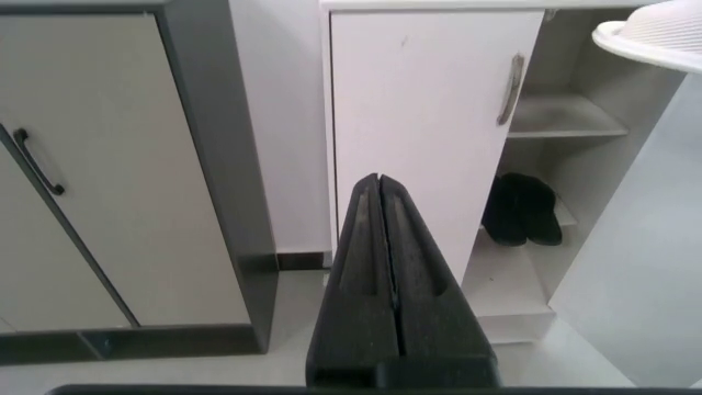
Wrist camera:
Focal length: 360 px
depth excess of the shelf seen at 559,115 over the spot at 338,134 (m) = 0.115
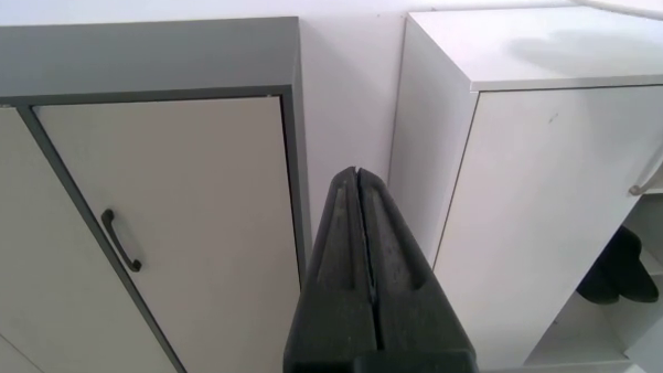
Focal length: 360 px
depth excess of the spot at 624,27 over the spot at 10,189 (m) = 0.065
